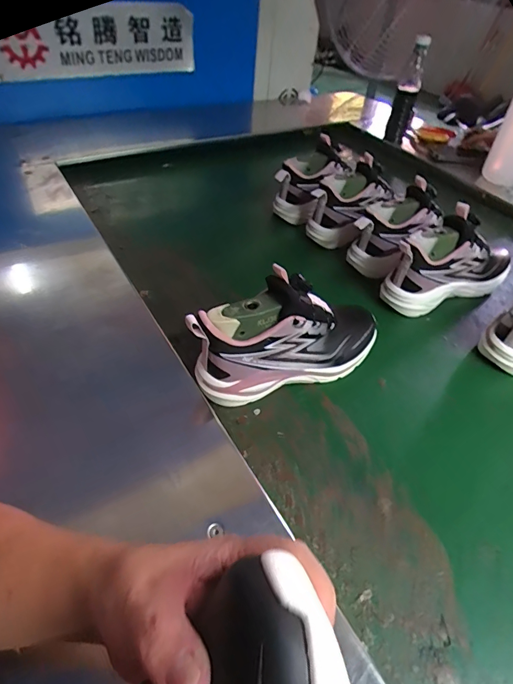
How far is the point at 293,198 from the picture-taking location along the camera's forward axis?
0.779 meters

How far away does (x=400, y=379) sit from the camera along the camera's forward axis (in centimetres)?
54.2

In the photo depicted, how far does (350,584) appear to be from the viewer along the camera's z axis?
36.6cm

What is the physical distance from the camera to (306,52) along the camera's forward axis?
3.678ft

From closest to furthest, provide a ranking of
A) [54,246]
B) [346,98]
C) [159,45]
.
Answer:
[159,45] → [54,246] → [346,98]

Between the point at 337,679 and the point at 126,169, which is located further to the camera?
the point at 126,169

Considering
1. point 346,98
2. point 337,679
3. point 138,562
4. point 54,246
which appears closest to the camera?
point 337,679

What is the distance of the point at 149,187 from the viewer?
972mm

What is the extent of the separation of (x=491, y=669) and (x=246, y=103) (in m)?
1.482

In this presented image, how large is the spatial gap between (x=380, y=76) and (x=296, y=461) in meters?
1.360

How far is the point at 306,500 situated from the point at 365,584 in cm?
8.9

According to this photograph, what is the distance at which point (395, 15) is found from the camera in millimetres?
1198

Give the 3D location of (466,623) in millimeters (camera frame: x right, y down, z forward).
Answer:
(181, 243, 352)

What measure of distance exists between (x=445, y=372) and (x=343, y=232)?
0.998 ft

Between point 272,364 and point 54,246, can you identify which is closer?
point 272,364

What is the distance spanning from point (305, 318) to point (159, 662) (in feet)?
1.174

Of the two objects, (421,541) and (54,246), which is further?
(54,246)

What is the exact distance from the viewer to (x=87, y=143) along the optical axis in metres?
0.943

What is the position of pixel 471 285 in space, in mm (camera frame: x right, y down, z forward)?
(341, -89, 654)

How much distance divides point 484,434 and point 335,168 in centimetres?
53.7

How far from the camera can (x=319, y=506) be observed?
0.414 metres

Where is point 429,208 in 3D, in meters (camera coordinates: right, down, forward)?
(0.272, -0.209, 0.650)

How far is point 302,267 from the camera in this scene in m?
0.685
